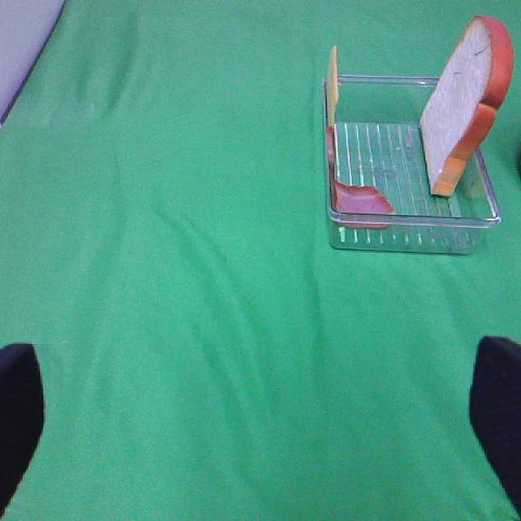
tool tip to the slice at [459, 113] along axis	0.363 metres.
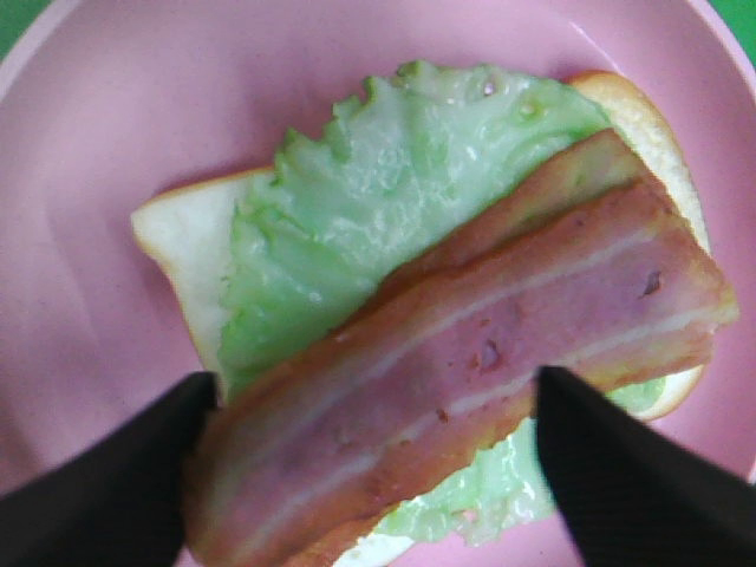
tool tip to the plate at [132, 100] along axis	0.036 metres.
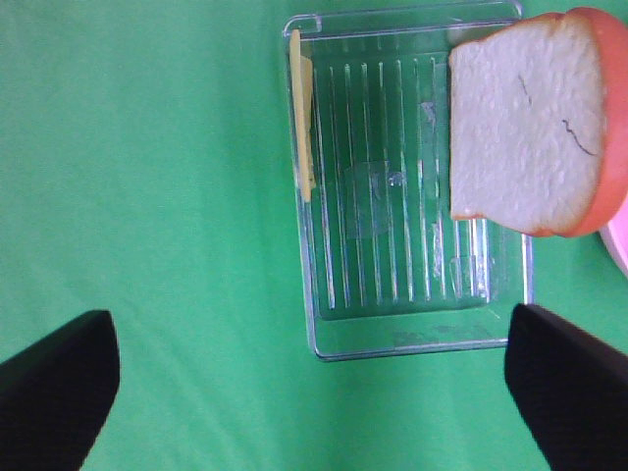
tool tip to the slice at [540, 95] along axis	0.127 metres.
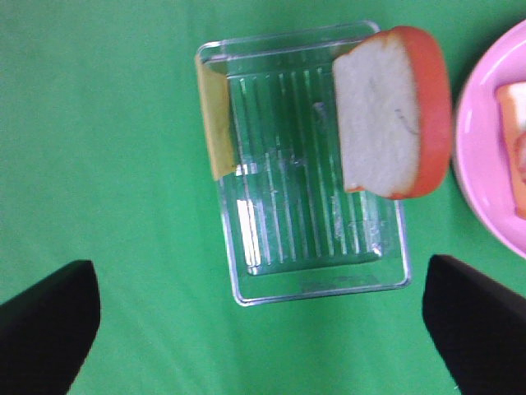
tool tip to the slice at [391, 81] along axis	0.137 metres.
